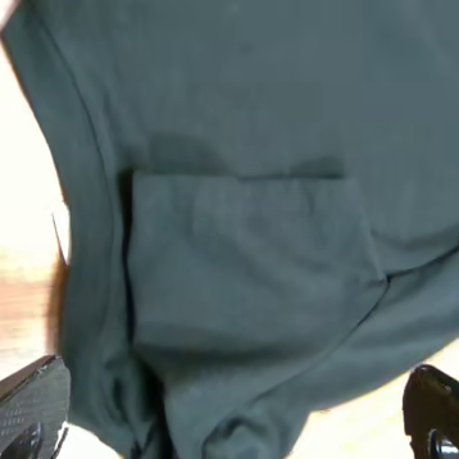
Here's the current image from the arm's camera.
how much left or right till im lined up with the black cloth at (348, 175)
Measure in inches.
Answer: right: 2.8in
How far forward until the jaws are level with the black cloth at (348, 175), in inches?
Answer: 7.4in
